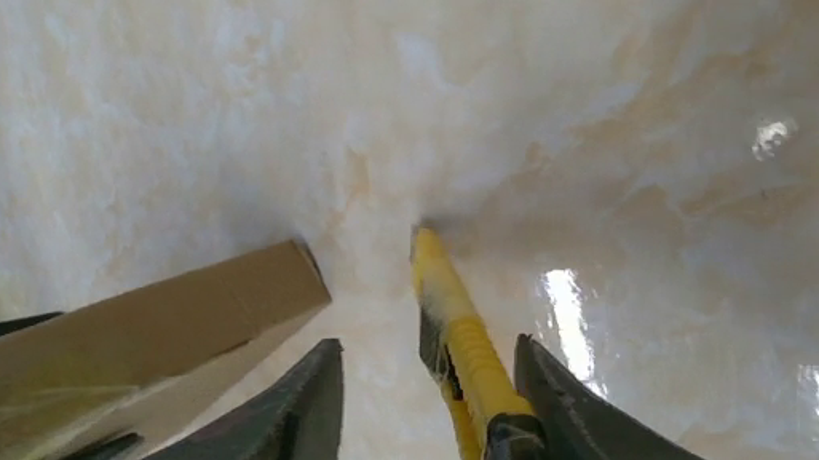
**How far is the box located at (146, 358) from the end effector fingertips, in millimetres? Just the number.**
109

